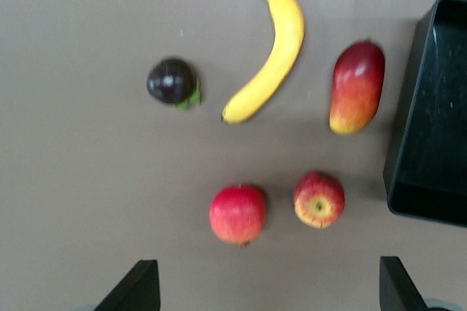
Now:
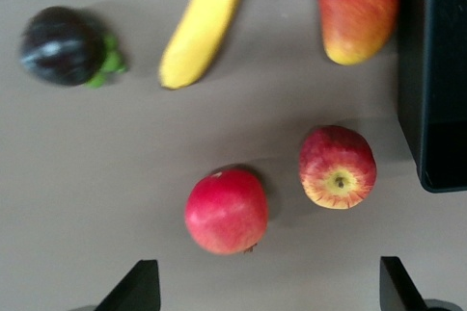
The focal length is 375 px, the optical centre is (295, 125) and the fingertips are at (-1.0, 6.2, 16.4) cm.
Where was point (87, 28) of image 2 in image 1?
[189, 73]
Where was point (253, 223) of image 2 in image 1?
[255, 223]
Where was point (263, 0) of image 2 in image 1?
[298, 83]
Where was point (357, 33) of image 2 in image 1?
[349, 116]
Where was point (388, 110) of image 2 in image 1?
[360, 169]
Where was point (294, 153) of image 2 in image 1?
[292, 184]
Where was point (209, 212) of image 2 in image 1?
[229, 208]
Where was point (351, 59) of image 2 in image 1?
[343, 131]
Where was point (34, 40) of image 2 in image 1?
[160, 73]
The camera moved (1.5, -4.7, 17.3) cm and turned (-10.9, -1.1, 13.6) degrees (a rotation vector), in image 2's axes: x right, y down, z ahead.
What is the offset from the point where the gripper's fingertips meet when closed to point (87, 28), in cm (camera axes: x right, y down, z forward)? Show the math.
Same point in image 1: (189, 73)
Lens distortion: small
Corrected for the turn = (189, 73) rotated by (10.9, 1.1, -13.6) degrees = (175, 26)
Disparity in x = 175 - 87 = 88 px
Pixels from centre = 175 - 295 = -120 px
Depth = (focal length · move right - pixels from centre · move ahead) / disparity = (375 · 1.5 - (-120) · 17.3) / 88 = (562.5 - (-2076)) / 88 = 2638.5 / 88 = 30.0 cm
Right of the camera ≈ -16.8 cm
Down from the camera ≈ -7.9 cm
Offset = (right, down, depth) - fingertips = (-16.8, -7.9, 30.0) - (-1.0, 6.2, 16.4) = (-15.8, -14.1, 13.6) cm
Would the fingertips close on that exact spot? no
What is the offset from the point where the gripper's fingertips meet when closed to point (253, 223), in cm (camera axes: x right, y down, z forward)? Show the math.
Same point in image 1: (255, 223)
Lens distortion: small
Corrected for the turn = (255, 223) rotated by (10.9, 1.1, -13.6) degrees = (278, 156)
Disparity in y = 156 - 223 = -67 px
Pixels from centre = 156 - 125 = 31 px
Depth = (focal length · move down - pixels from centre · move ahead) / disparity = (375 · (-4.7) - 31 · 17.3) / (-67) = (-1762.5 - 536.3) / (-67) = -2298.8 / (-67) = 34.3 cm
Right of the camera = (x - centre x) · depth / focal length = (253 - 295) · 34.3 / 375 = -3.8 cm
Down from the camera = (y - centre y) · depth / focal length = (223 - 125) · 34.3 / 375 = 9.0 cm
Offset = (right, down, depth) - fingertips = (-3.8, 9.0, 34.3) - (-1.0, 6.2, 16.4) = (-2.8, 2.8, 17.9) cm
Would the fingertips close on that exact spot? no
